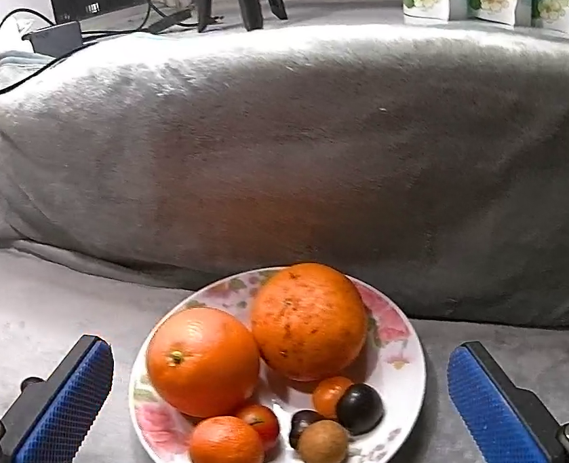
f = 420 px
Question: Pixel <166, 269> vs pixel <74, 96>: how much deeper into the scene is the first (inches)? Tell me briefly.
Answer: Depth difference is 3.1 in.

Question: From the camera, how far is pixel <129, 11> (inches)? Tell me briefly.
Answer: 33.4 in, roughly.

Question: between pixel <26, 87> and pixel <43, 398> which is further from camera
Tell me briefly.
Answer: The more distant is pixel <26, 87>.

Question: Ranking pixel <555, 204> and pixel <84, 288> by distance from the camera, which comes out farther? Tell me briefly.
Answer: Farther: pixel <84, 288>

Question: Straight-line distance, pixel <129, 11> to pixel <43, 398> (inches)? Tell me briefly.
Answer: 39.5 in or so.

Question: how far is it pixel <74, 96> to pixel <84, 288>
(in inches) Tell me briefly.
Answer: 7.2 in or so.

